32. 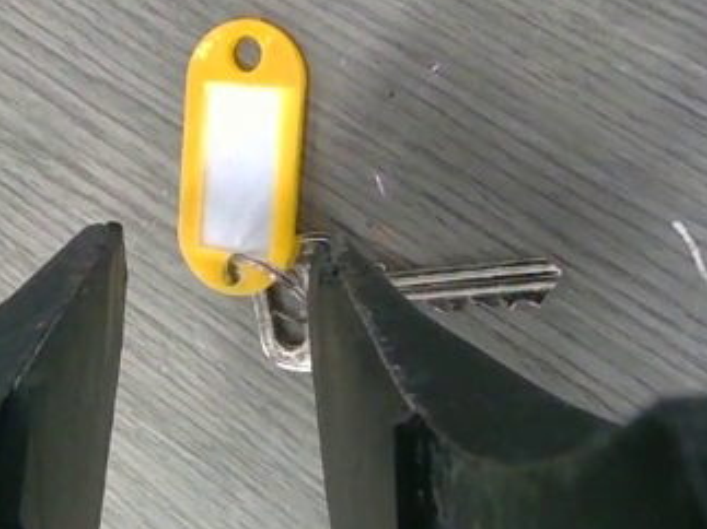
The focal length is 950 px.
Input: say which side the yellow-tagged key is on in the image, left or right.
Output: left
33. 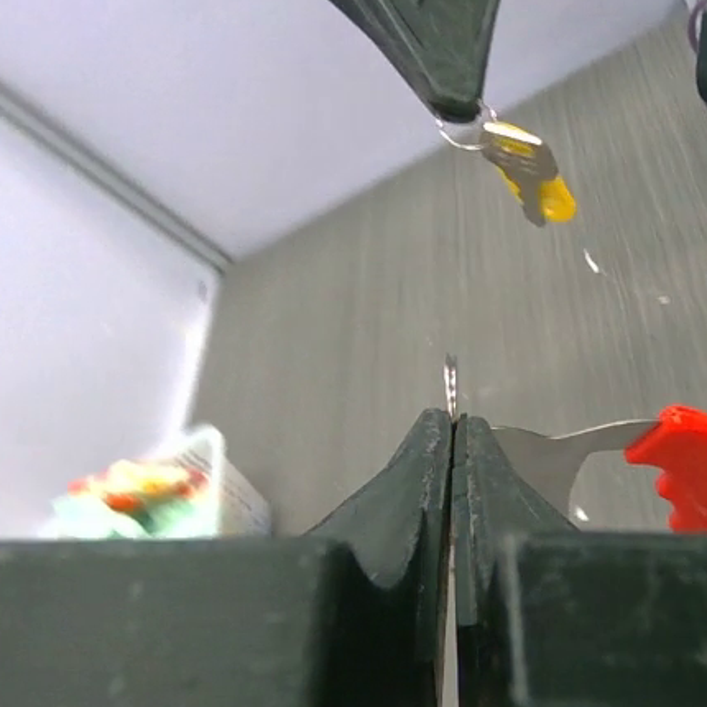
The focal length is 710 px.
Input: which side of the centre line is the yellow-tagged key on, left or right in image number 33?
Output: right
